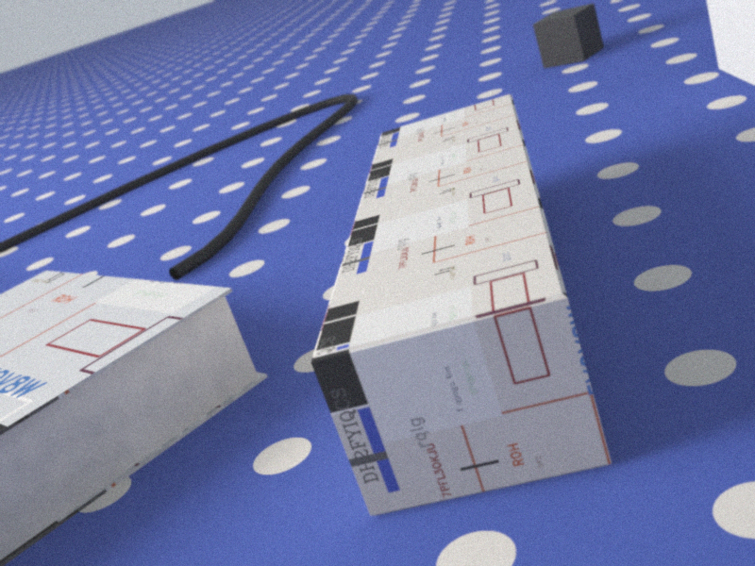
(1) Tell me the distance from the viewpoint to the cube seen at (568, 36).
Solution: 52.8 cm.
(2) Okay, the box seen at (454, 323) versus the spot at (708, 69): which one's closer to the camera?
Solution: The box seen at (454, 323).
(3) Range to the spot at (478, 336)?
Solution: 17.1 cm.
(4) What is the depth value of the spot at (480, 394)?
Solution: 17.6 cm.
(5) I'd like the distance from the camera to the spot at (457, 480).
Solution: 18.4 cm.
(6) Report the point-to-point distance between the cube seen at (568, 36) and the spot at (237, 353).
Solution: 34.4 cm.
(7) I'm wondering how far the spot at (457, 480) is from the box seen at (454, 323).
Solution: 3.5 cm.
